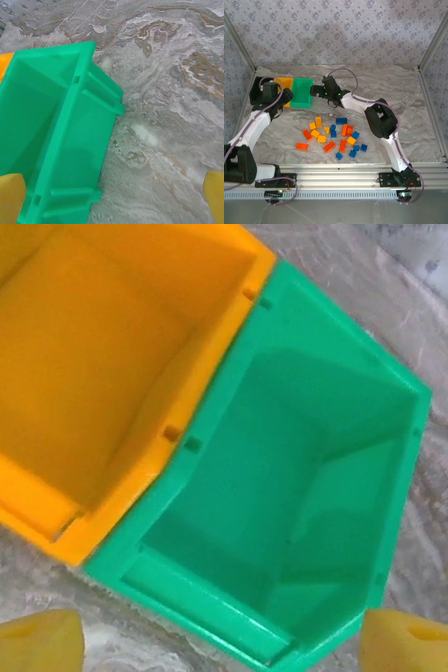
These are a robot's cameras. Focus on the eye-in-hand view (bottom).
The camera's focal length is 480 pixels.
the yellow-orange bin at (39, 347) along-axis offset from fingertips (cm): 18.5
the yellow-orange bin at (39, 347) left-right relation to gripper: left
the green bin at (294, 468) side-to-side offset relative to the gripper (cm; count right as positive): +4.8
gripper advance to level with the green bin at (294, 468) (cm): 21.0
